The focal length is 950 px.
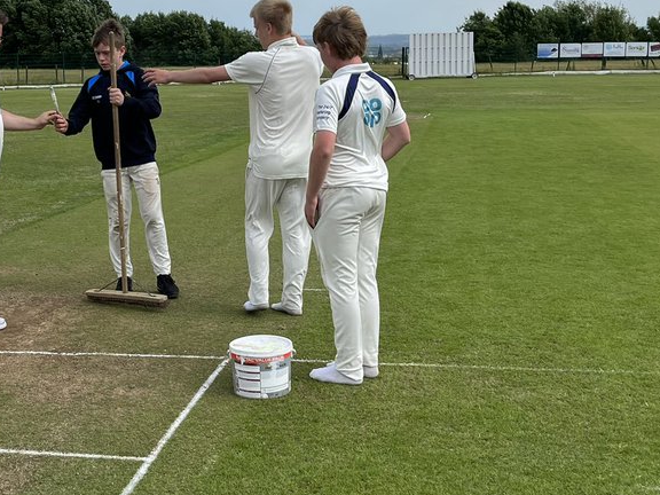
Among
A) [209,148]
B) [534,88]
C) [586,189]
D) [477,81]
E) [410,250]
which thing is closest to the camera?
[410,250]

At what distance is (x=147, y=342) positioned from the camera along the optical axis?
6.66 meters

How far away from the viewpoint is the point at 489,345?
6.66m

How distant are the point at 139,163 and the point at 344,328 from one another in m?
2.80

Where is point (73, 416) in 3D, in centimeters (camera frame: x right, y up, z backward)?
(-143, -94, -524)

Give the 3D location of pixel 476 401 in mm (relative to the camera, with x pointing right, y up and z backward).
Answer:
(821, -871, -5586)

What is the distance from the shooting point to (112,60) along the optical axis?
7094 mm

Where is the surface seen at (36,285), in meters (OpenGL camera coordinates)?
(-2.62, -0.34, -8.27)

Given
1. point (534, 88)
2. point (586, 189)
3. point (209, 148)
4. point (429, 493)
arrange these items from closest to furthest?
1. point (429, 493)
2. point (586, 189)
3. point (209, 148)
4. point (534, 88)

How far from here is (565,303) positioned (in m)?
7.84

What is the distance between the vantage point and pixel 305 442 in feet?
16.3

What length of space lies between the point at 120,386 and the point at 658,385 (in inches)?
127

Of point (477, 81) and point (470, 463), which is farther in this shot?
point (477, 81)

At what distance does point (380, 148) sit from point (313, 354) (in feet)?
5.01

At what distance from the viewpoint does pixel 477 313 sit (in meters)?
7.47

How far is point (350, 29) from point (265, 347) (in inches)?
74.8

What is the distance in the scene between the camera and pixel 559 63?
80890mm

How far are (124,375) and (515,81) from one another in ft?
172

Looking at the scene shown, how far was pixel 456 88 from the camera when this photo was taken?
48348 mm

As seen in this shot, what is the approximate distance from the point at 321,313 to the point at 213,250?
2652 millimetres

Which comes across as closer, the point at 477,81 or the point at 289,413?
the point at 289,413

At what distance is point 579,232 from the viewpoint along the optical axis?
10.8 m

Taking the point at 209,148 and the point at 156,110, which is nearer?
the point at 156,110
